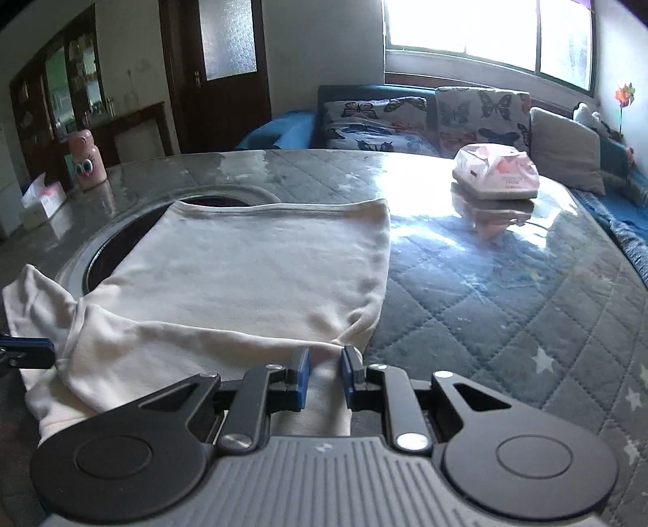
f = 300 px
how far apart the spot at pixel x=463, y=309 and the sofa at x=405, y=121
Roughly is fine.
166 centimetres
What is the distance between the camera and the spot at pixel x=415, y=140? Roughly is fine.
151 centimetres
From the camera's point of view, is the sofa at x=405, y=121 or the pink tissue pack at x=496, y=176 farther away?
the sofa
